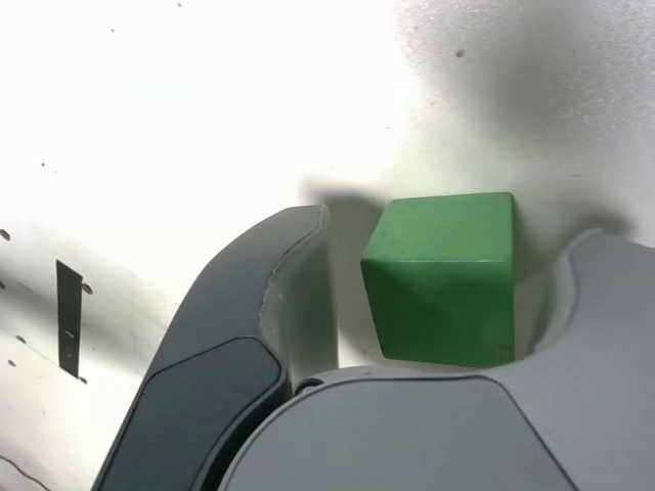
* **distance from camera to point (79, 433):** 42.5 centimeters
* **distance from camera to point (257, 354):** 7.2 centimeters
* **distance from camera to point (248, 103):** 14.4 centimeters
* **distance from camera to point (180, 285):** 21.8 centimeters
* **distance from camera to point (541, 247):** 13.3 centimeters
